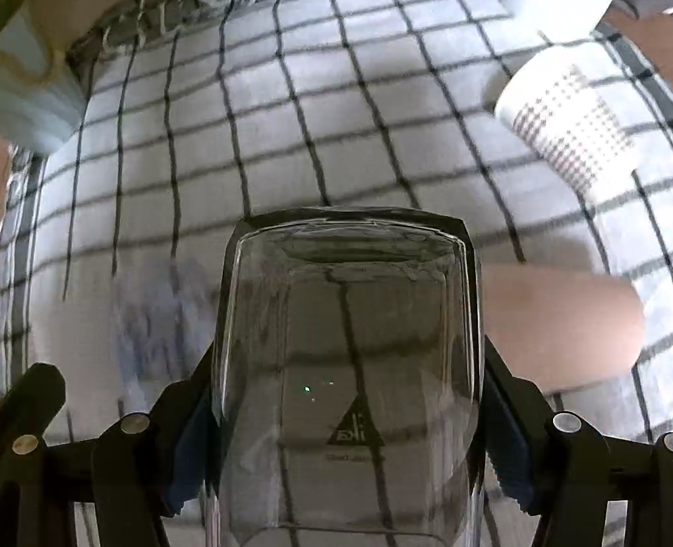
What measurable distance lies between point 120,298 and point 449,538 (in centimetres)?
20.3

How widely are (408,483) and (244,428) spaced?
38 millimetres

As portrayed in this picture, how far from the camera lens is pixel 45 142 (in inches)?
13.63

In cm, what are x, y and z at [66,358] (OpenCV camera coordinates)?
(-22.2, 7.5, 27.6)

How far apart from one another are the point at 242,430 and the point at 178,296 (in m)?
0.15

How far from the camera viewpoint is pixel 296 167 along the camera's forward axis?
11.43 inches

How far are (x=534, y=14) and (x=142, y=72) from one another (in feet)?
1.34

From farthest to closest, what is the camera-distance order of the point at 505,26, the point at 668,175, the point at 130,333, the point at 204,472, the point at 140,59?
the point at 140,59 → the point at 505,26 → the point at 668,175 → the point at 130,333 → the point at 204,472

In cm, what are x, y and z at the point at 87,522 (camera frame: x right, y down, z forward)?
(-19.8, 20.3, 23.2)

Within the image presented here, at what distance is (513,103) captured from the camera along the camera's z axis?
225 millimetres

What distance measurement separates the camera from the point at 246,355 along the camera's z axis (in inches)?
3.52

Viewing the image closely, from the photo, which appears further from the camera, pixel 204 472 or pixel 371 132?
pixel 371 132

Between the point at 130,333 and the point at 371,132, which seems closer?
the point at 130,333

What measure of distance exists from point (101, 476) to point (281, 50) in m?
0.37

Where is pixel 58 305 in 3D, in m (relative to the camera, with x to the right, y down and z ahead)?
(-0.243, 0.033, 0.294)

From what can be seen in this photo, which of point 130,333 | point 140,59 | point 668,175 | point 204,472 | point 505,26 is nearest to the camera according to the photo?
point 204,472

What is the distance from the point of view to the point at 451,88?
0.29 metres

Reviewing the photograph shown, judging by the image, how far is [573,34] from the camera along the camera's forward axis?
11.12 inches

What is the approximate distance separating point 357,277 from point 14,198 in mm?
467

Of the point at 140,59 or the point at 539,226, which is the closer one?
the point at 539,226

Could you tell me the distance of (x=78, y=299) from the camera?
291 mm

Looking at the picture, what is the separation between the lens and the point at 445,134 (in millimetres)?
277

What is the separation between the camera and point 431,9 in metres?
0.32
